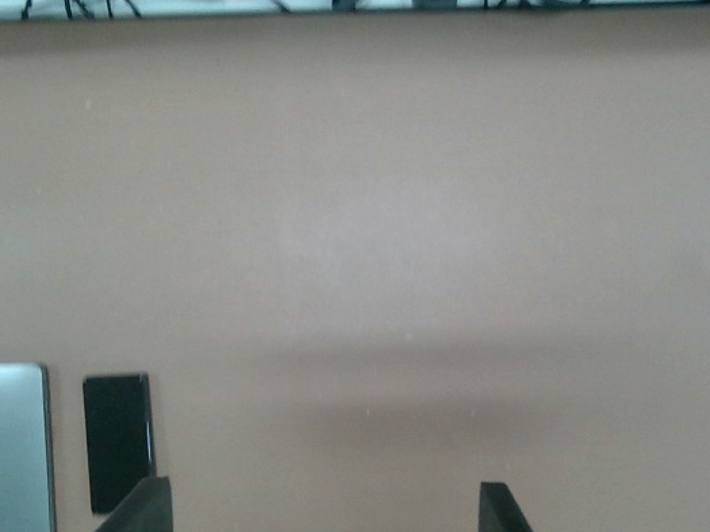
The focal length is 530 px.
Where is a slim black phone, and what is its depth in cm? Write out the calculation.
Location: (116, 405)
Edges: (87, 445), (151, 441)
Size in the image = sqrt((151 - 87)**2 + (445 - 441)**2) = 64 px
Actual size ~ 7.4 cm
Depth = focal length * actual size / size in the image = 530 * 7.4 / 64 = 61.3 cm
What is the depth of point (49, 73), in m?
0.570
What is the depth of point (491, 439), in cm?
56.6
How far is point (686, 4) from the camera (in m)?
0.540
